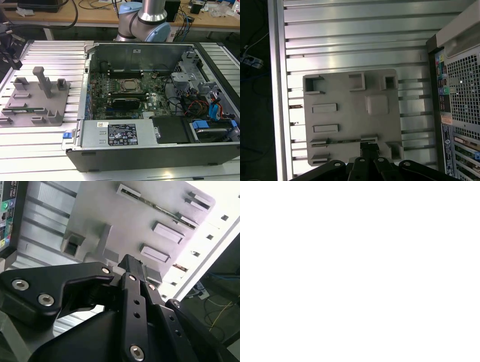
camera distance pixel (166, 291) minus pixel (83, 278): 12.1 in.
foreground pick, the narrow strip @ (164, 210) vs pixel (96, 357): Pixel (96, 357).
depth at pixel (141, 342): 2.8 in.
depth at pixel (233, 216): 12.4 in.
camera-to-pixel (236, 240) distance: 46.0 in.
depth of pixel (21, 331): 2.7 in.
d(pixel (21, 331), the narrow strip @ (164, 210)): 11.5 in.
